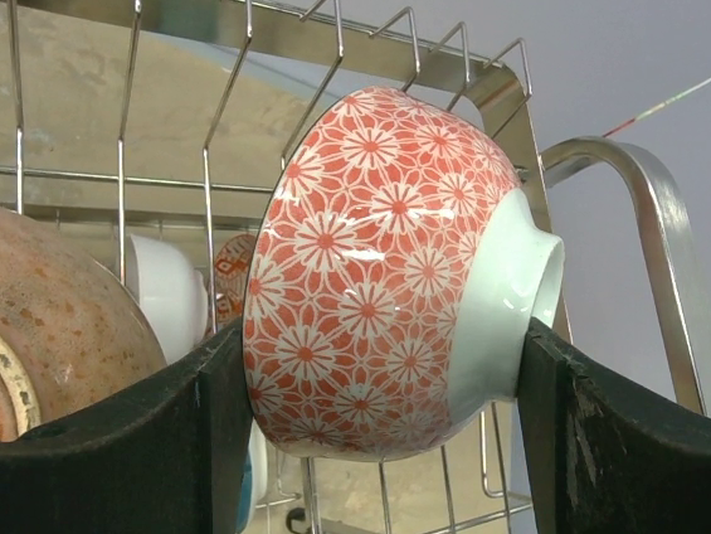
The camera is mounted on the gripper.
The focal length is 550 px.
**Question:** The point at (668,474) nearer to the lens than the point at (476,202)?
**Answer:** Yep

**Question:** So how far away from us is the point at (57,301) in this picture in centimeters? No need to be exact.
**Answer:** 12

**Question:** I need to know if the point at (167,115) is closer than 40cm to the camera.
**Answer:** Nope

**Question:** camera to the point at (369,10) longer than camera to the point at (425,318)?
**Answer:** Yep

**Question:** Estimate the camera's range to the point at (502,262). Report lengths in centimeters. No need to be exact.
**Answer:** 12

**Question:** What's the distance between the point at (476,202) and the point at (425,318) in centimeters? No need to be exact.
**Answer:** 3

